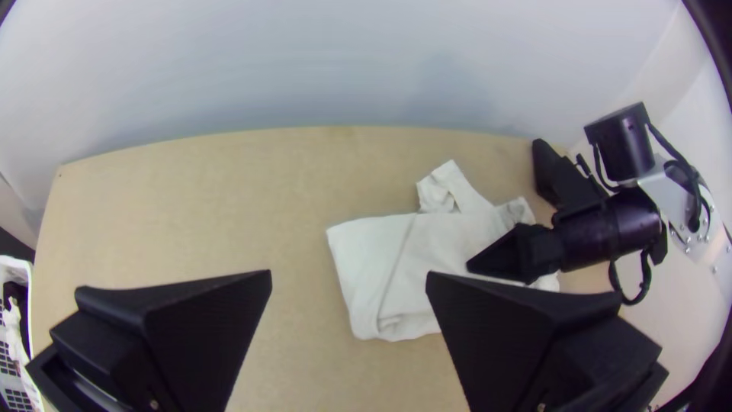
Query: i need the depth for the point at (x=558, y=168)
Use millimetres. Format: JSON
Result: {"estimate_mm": 394}
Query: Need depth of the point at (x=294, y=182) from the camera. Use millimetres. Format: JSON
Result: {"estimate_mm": 337}
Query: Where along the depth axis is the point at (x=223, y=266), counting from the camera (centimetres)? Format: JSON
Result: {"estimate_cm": 27.4}
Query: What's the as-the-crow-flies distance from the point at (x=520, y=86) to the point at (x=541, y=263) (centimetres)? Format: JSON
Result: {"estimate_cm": 41.7}
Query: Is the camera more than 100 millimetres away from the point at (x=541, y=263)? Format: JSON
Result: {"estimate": true}
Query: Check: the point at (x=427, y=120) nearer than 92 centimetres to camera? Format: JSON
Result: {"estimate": true}
